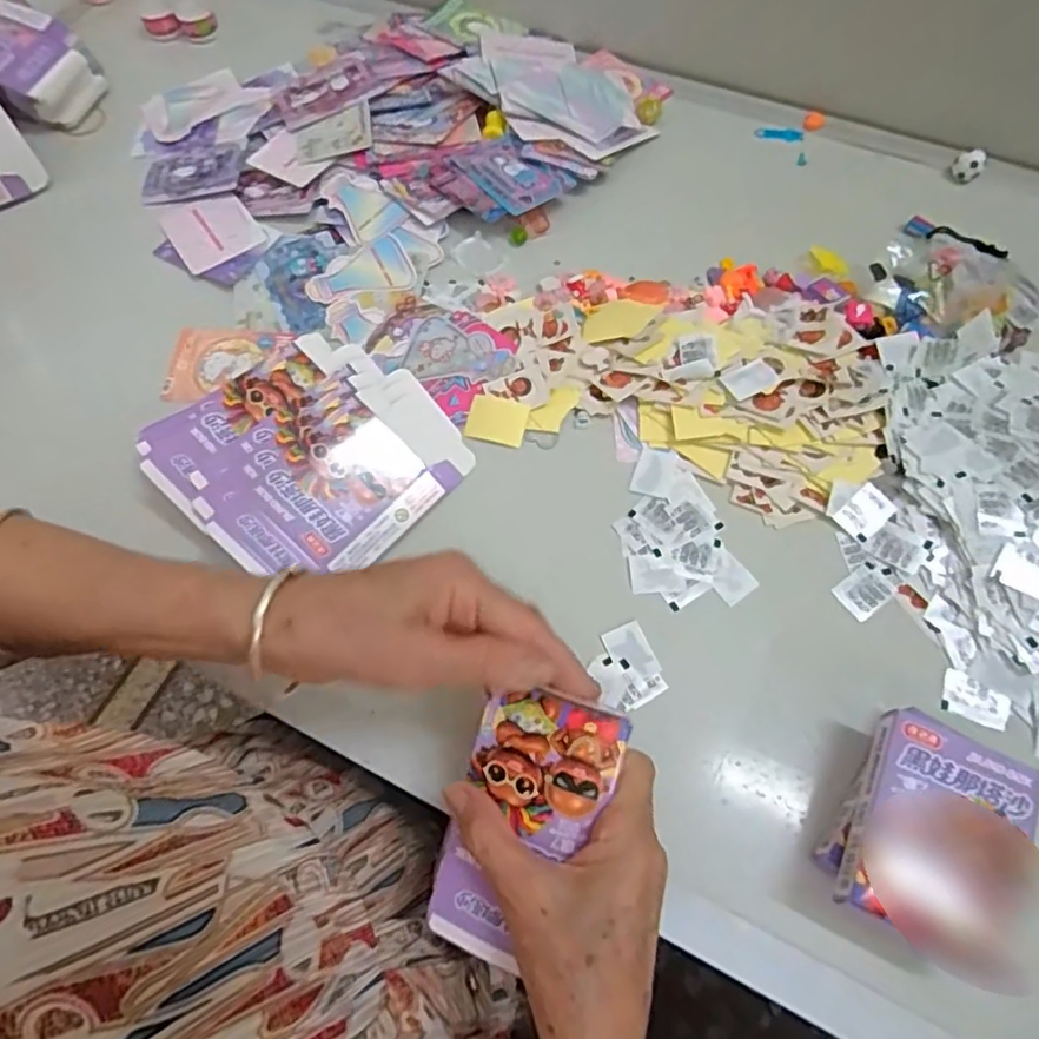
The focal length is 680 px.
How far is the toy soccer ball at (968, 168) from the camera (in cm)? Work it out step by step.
Edges: (949, 167), (985, 167)
True size ≈ 2.8 cm
Size in pixels = 985 - 949 = 36 px
Distance from the camera = focal length * true size / size in pixels = 680 * 2.8 / 36 = 52.9 cm
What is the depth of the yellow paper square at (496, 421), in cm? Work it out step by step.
Edges: (468, 412), (526, 427)
True size ≈ 4.0 cm
Size in pixels = sqrt((526 - 468)^2 + (427 - 412)^2) = 60 px
Distance from the camera = focal length * true size / size in pixels = 680 * 4.0 / 60 = 45.3 cm
